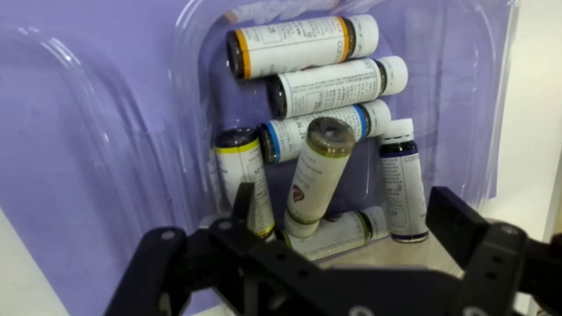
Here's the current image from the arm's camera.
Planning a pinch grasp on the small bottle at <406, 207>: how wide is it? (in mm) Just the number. 23
